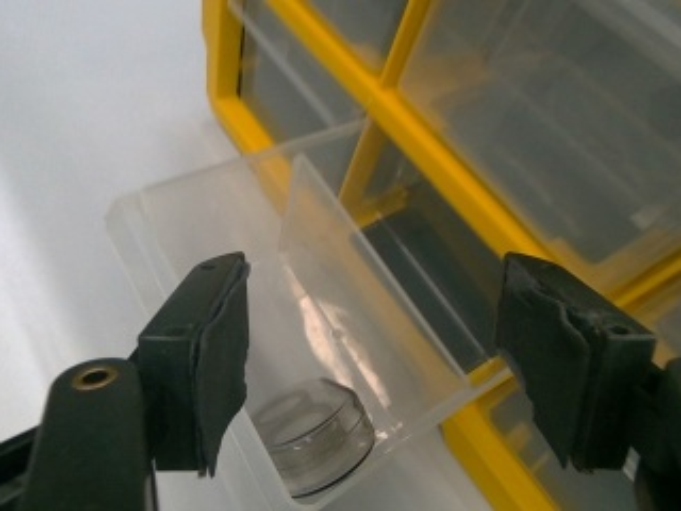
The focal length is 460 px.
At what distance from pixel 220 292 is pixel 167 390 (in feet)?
0.065

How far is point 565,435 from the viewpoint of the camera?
0.078 m

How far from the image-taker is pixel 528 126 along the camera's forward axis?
0.150 m

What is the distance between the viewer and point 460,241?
0.704 feet

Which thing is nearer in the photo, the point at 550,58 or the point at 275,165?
the point at 550,58

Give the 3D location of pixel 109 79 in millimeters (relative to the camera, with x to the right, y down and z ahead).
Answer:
(-163, -124, 324)

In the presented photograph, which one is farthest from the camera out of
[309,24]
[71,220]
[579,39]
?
[71,220]

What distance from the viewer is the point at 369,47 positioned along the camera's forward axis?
19.3 cm

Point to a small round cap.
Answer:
[316,437]

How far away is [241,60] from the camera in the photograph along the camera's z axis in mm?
289

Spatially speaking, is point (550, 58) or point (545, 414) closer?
point (545, 414)

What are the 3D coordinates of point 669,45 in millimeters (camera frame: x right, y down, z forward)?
(78, -50, 110)

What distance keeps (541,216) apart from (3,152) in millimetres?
296

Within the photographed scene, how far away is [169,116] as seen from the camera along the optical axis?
319 mm

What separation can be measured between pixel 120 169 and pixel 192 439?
255 millimetres

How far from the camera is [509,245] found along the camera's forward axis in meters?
0.168

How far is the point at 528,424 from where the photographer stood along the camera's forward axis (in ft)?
0.678

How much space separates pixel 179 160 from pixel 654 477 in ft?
0.957

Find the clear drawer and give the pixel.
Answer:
(237,228)
